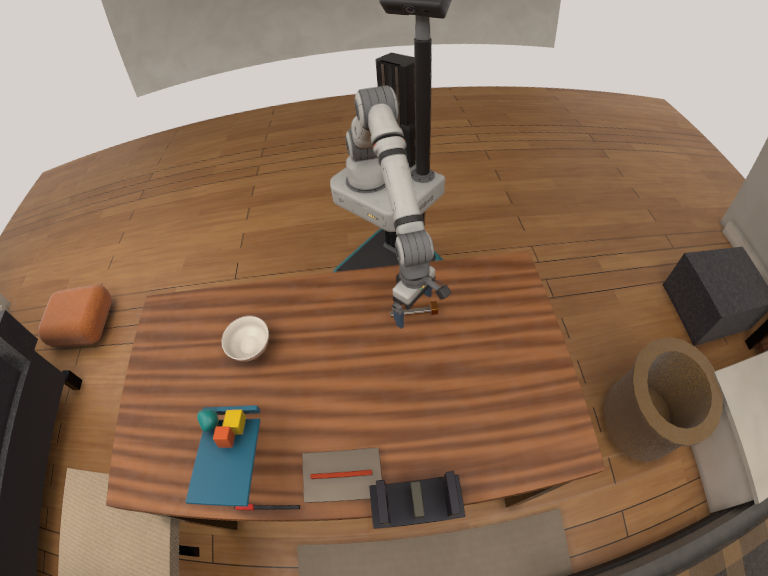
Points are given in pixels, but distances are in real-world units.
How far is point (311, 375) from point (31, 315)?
2.78 m

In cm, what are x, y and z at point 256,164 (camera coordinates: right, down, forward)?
(-102.9, -99.6, 295.5)

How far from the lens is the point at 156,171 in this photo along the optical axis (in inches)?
121.39

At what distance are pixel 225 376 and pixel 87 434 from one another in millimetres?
1483

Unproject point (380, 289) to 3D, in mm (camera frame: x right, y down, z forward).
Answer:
(-10, 4, 1133)

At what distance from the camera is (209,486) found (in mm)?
679

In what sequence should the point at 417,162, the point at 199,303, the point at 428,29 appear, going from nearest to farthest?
the point at 428,29
the point at 199,303
the point at 417,162

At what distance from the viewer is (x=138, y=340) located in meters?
1.06

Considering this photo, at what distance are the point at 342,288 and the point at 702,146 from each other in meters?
4.26

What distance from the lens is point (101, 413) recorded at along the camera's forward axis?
67.38 inches

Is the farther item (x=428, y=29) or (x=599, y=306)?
(x=599, y=306)

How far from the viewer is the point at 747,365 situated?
4.154ft

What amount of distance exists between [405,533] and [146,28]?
5949 millimetres

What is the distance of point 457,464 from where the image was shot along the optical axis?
82.1 cm

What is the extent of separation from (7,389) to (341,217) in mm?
2234

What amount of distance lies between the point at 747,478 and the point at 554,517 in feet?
2.96

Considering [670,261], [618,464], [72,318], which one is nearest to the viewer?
[618,464]

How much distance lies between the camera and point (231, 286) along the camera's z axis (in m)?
1.17

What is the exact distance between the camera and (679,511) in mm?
1248

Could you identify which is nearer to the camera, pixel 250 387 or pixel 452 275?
pixel 250 387

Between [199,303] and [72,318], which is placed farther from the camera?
[72,318]

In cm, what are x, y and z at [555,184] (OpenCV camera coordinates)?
(124.8, -75.3, 261.0)

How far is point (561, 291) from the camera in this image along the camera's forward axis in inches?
80.45
